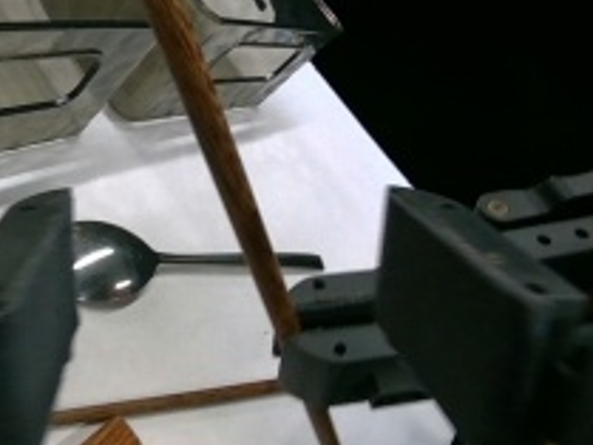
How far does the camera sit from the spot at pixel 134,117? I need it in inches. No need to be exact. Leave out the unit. 12
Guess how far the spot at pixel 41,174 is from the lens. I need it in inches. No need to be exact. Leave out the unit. 10
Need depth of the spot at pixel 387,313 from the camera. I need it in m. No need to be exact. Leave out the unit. 0.10
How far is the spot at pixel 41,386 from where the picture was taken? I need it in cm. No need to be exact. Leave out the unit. 8
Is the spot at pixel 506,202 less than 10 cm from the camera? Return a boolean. False
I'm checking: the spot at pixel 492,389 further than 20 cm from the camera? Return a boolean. False
